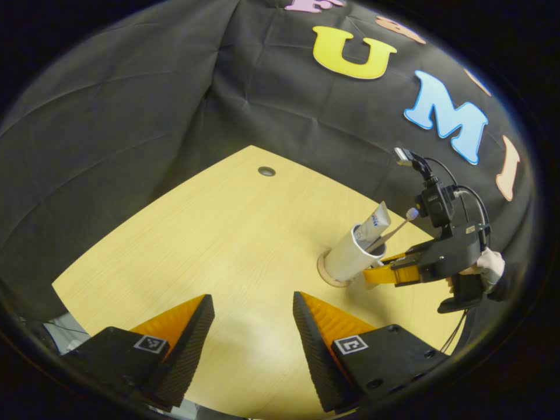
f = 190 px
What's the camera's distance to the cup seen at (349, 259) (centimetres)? roughly 32.3 cm
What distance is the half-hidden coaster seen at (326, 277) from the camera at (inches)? roughly 14.5 in
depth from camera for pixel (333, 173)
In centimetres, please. roughly 72.8 cm
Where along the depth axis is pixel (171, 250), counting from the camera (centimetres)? roughly 31.3 cm
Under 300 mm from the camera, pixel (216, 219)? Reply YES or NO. NO
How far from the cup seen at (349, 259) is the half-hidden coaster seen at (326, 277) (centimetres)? roughly 8.1 cm
